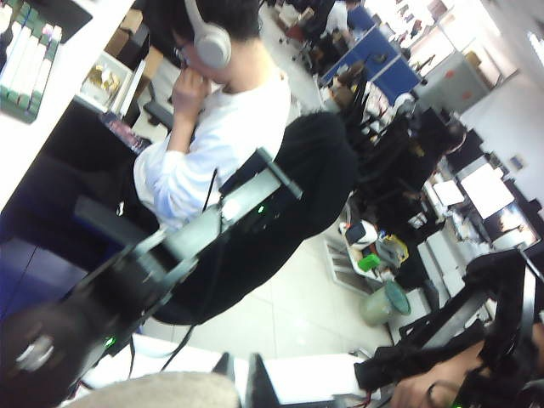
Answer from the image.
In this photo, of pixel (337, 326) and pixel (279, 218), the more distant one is pixel (337, 326).
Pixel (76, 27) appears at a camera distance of 109 cm.
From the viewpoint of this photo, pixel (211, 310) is 114 cm away.
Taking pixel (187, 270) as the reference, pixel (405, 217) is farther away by 295 cm.
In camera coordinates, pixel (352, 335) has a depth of 266 cm.
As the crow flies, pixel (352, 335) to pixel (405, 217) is 119 cm.
